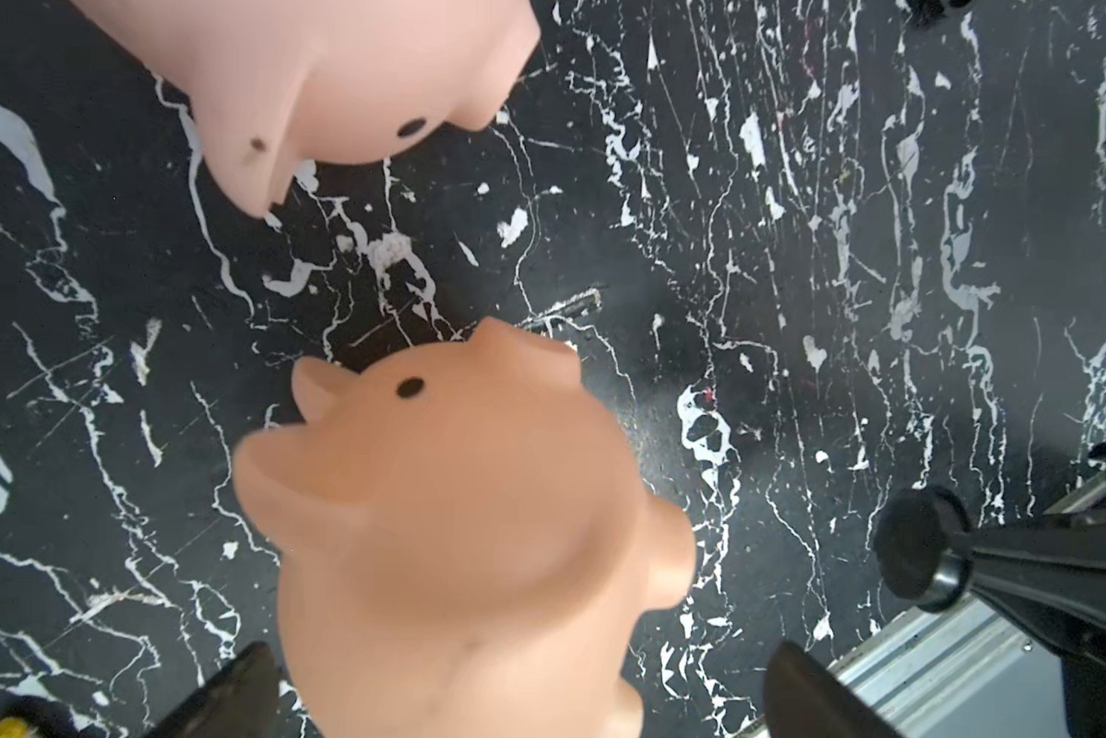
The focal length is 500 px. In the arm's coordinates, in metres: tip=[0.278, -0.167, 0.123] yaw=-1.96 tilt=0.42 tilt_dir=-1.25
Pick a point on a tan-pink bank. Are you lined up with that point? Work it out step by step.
Tan-pink bank: at (461, 563)
Spot straight below the gripper: (520, 659)
Offset right in the image ≈ -0.008 m
Offset up in the image ≈ 0.015 m
Image right, in the arm's axes = (cos(yaw), sin(yaw)) = (cos(-1.96), sin(-1.96)) = (-0.379, -0.925)
Image up, in the arm's axes = (-sin(yaw), cos(yaw)) = (0.925, -0.379)
Move = offset right × image right + offset up × image up = -0.008 × (-0.379, -0.925) + 0.015 × (0.925, -0.379) = (0.017, 0.002) m
New position = tip + move = (0.278, -0.167) + (0.017, 0.002) = (0.295, -0.165) m
Length of the move = √(0.017² + 0.002²) = 0.017 m
Lined up (within 0.02 m)? 0.017 < 0.02, so yes
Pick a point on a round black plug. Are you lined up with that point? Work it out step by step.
Round black plug: at (922, 548)
Spot straight below the gripper: (520, 659)
Offset right in the image ≈ 0.125 m
Offset up in the image ≈ -0.002 m
Image right, in the arm's axes = (cos(yaw), sin(yaw)) = (cos(-1.96), sin(-1.96)) = (-0.379, -0.925)
Image up, in the arm's axes = (-sin(yaw), cos(yaw)) = (0.925, -0.379)
Move = offset right × image right + offset up × image up = 0.125 × (-0.379, -0.925) + (-0.002) × (0.925, -0.379) = (-0.049, -0.115) m
New position = tip + move = (0.278, -0.167) + (-0.049, -0.115) = (0.229, -0.282) m
Length of the move = √((-0.049)² + (-0.115)²) = 0.125 m
Lined up (within 0.02 m)? 0.125 ≥ 0.02, so no
